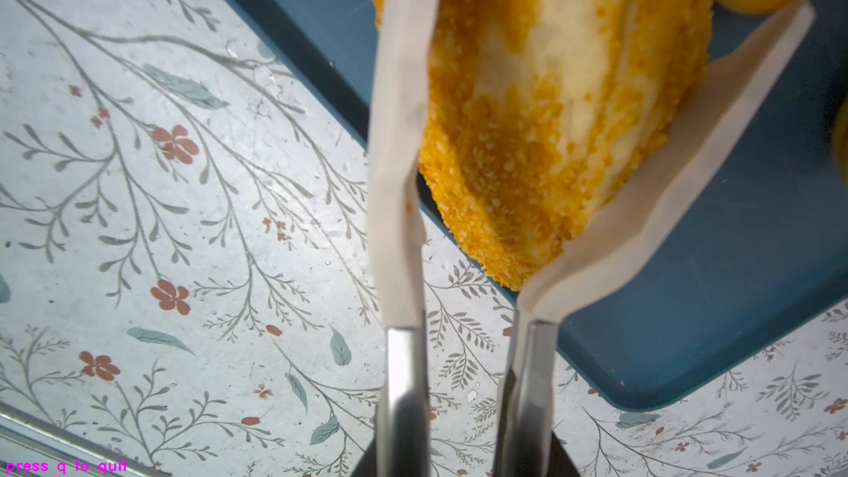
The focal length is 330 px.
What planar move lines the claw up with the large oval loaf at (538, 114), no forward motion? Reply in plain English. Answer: The offset is 0.019 m to the right and 0.079 m up.
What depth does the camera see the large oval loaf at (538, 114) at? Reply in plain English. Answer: That's 0.080 m.
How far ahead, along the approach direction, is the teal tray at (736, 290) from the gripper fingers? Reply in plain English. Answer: 0.096 m forward.
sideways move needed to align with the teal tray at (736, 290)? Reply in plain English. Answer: 0.159 m to the right.
